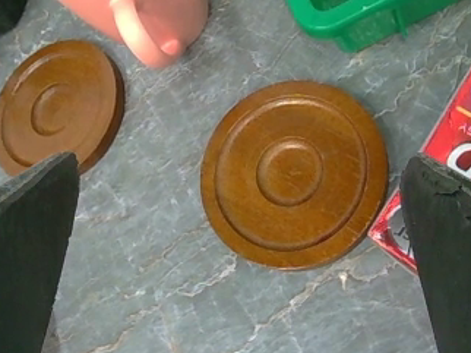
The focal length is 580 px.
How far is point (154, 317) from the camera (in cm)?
33.3
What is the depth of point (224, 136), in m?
0.348
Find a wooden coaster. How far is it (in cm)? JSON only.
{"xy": [294, 166], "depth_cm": 32.8}
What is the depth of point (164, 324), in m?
0.329
